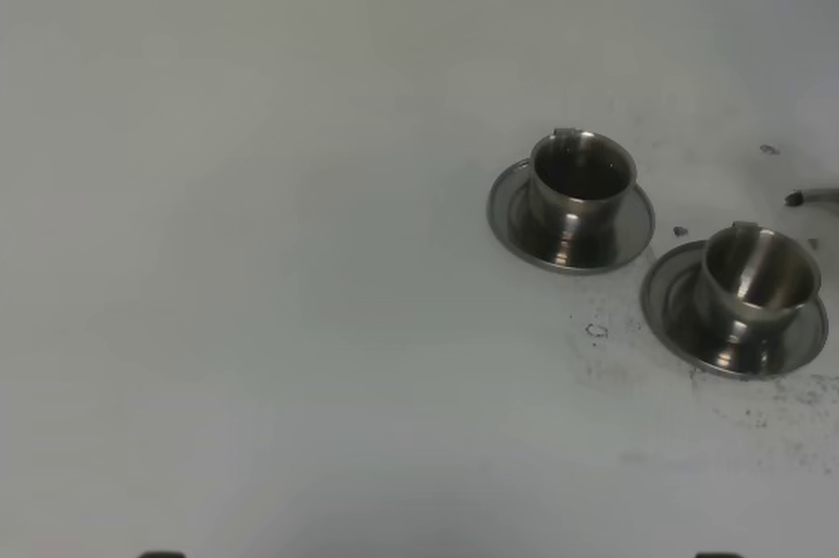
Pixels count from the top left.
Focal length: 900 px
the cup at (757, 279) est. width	6.1 cm
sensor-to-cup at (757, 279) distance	46.9 cm
